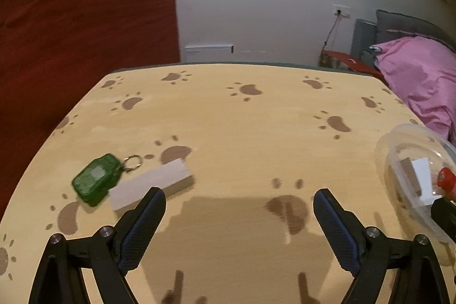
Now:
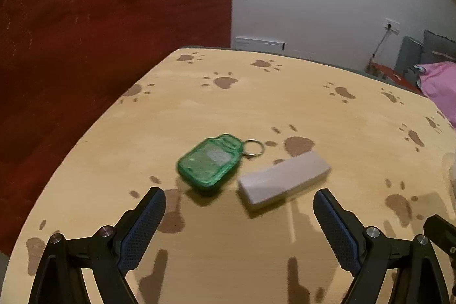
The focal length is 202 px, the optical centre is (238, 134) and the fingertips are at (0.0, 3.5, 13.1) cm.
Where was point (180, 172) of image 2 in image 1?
[74, 188]
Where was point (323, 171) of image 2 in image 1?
[182, 178]
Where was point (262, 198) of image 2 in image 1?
[120, 206]
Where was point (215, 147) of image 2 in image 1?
[97, 166]
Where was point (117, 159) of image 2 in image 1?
[45, 183]
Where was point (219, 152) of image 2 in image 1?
[98, 170]
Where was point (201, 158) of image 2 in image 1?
[86, 176]
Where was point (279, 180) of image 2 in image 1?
[136, 190]
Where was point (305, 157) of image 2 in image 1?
[168, 166]
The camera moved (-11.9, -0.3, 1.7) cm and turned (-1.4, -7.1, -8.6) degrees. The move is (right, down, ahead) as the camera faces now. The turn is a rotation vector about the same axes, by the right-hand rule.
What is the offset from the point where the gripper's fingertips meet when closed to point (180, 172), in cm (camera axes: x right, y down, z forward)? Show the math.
Match in image 1: (74, 188)
Lens distortion: too large to triangulate
Estimated depth: about 17.0 cm
Right of the camera: about -5.1 cm
Down from the camera: about 3.3 cm
Offset = (right, down, depth) - fingertips = (-5.1, 3.3, 17.0) - (0.0, 3.5, 13.1) = (-5.1, -0.2, 3.9) cm
Between the fingers? no
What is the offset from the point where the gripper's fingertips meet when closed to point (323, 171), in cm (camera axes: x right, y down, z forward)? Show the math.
Match in image 1: (182, 178)
Lens distortion: too large to triangulate
Estimated depth: about 18.0 cm
Right of the camera: about 8.2 cm
Down from the camera: about 3.6 cm
Offset = (right, down, depth) - fingertips = (8.2, 3.6, 18.0) - (0.0, 3.5, 13.1) = (8.2, 0.1, 4.9) cm
Between the fingers? no
